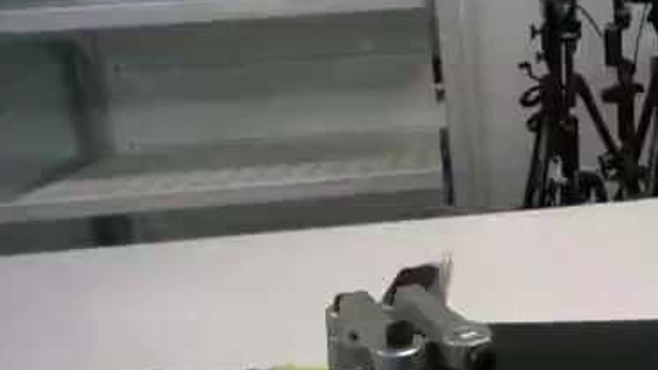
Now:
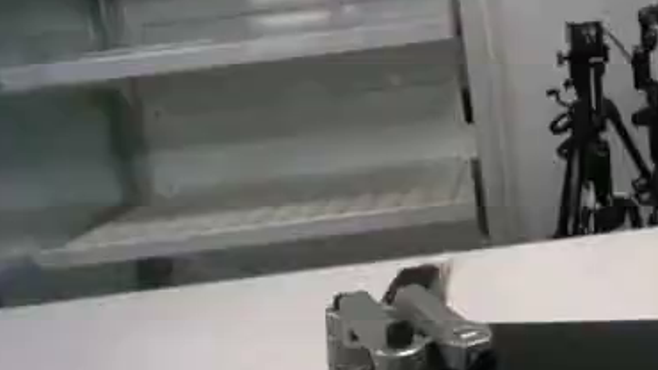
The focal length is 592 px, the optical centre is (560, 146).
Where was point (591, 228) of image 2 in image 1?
[557, 201]
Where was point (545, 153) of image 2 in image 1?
[513, 125]
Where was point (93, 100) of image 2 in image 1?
[49, 51]
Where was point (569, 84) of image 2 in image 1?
[541, 58]
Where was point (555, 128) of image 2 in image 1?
[525, 101]
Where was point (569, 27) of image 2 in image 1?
[544, 1]
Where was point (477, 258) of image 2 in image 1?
[446, 226]
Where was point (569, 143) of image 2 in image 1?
[539, 116]
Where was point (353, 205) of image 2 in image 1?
[319, 170]
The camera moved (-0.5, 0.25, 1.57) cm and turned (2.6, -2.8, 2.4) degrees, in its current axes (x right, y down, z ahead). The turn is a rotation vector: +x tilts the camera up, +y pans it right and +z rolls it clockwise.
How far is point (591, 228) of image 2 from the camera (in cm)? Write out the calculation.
Match in image 1: (557, 201)
Lens distortion: small
Without the rotation = (557, 201) rotated by (-2.6, 2.8, -2.4) degrees = (589, 228)
Parallax in x = 589 - 591 = -2 px, too small to triangulate
Depth by eye ≈ 127.2 cm
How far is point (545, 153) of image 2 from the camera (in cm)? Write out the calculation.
Match in image 1: (513, 125)
Lens distortion: small
Without the rotation = (513, 125) rotated by (-2.6, 2.8, -2.4) degrees = (542, 153)
Parallax in x = 542 - 545 = -3 px, too small to triangulate
Depth by eye ≈ 173.9 cm
